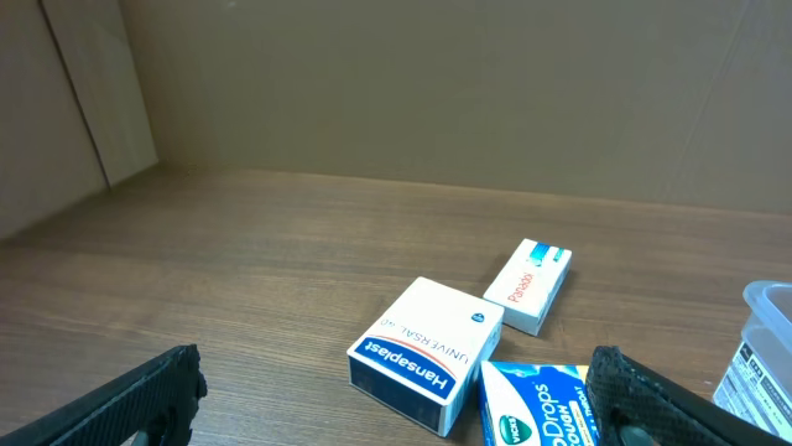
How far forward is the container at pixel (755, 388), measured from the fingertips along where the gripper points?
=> 0.095 meters
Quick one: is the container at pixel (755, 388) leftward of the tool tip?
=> nope
